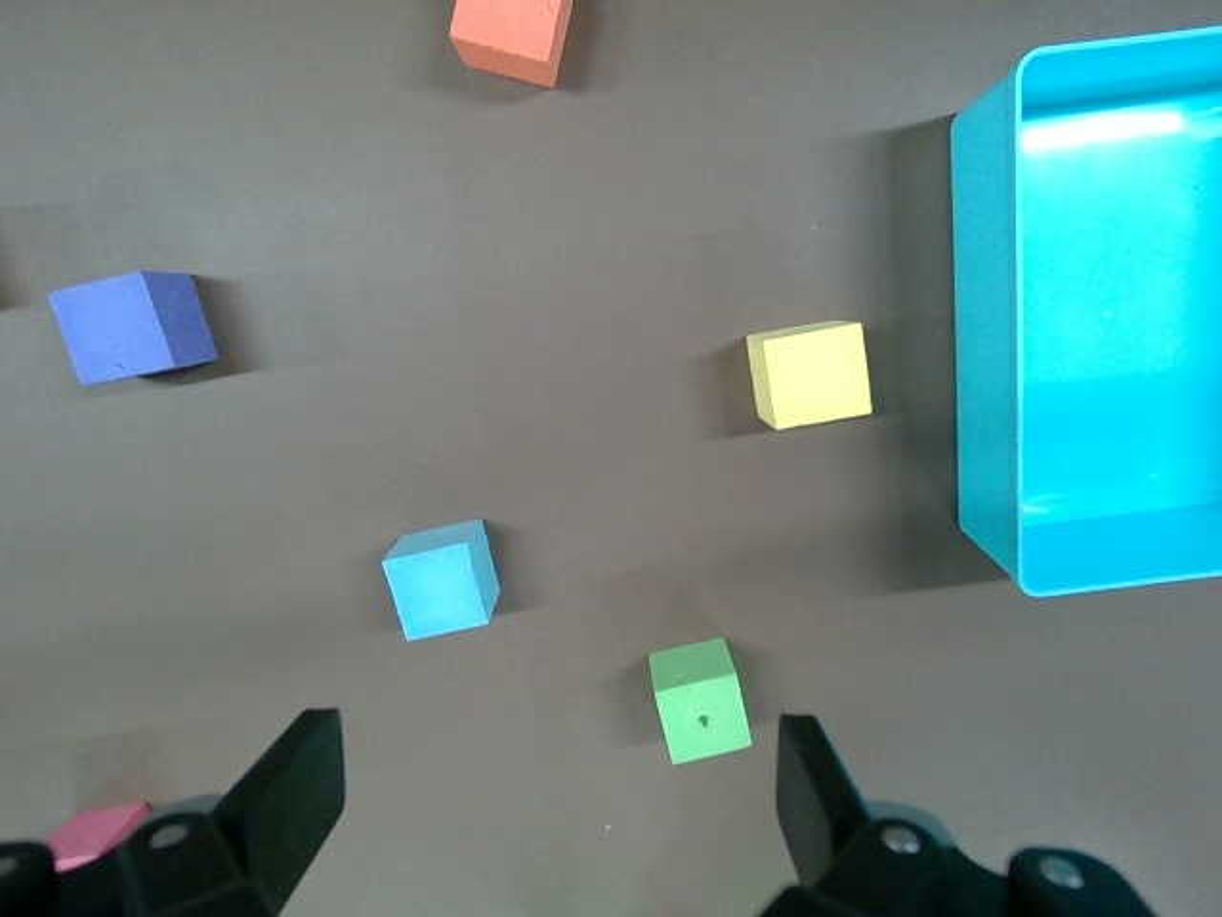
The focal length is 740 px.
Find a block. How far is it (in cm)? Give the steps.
Location: (128, 325)
Edge pixels: (123, 275), (143, 374)
Apparent size = √((143 - 123)² + (374 - 275)²) = 101 px
True size ≈ 6.2 cm
Depth = focal length × true size / apparent size = 740 × 6.2 / 101 = 45.4 cm
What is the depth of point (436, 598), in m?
0.498
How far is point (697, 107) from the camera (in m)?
0.499
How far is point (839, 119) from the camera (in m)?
0.502
